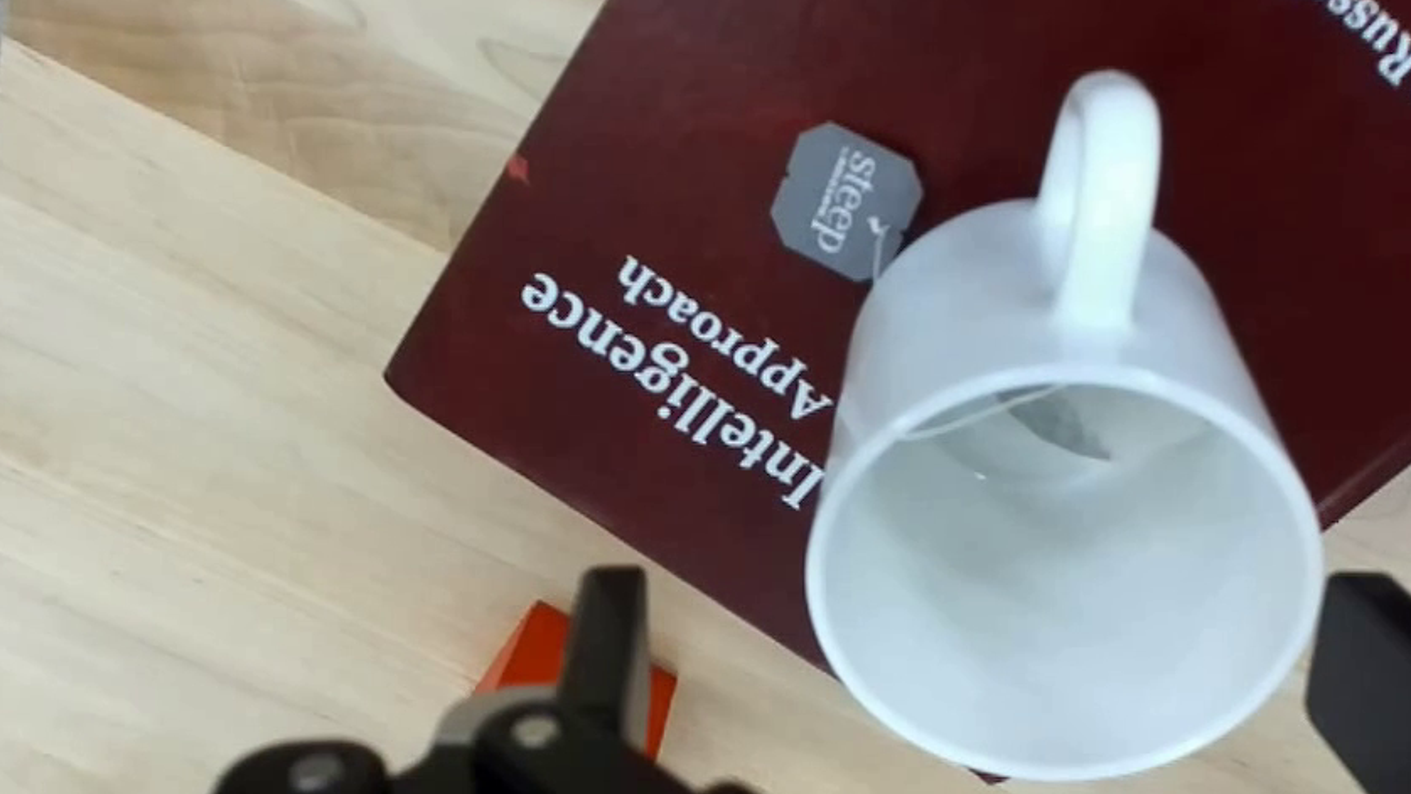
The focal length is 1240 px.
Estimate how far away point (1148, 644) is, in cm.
22.3
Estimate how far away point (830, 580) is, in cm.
20.1
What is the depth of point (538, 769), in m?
0.11
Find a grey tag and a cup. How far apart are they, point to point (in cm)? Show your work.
Grey tag: pixel (845, 199), depth: about 25.5 cm
Cup: pixel (1067, 587), depth: about 24.3 cm
Gap in the image plane: about 9.0 cm
Depth gap = 25.5 - 24.3 = 1.2 cm
Total distance = sqrt(gap in the image plane^2 + depth gap^2) = sqrt(9.0^2 + 1.2^2) = 9.1 cm
